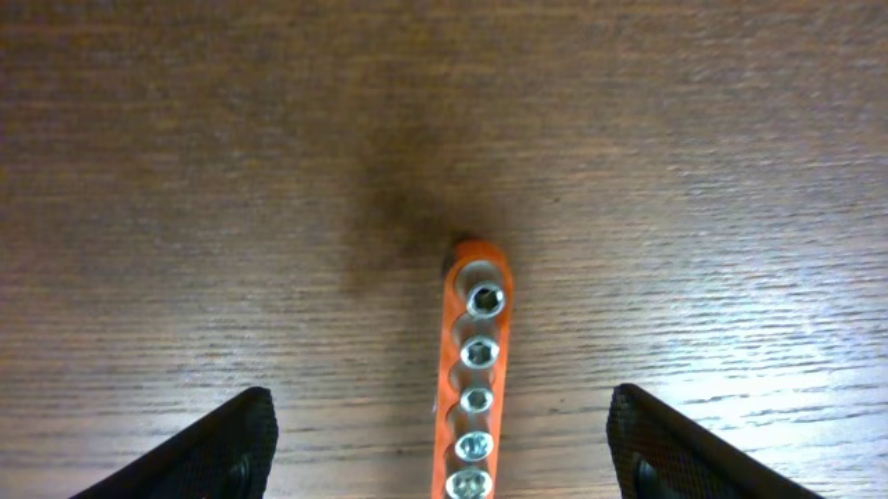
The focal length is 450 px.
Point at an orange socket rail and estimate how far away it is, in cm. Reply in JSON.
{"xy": [476, 318], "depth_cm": 9.9}
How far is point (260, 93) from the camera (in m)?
0.101
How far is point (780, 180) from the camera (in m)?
0.109
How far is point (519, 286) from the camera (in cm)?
11.7
